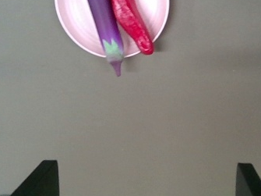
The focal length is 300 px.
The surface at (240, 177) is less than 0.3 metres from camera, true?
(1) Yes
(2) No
1
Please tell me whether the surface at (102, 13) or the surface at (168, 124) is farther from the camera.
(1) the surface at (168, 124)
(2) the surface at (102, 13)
1
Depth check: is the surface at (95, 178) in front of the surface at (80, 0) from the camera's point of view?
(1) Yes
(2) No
2
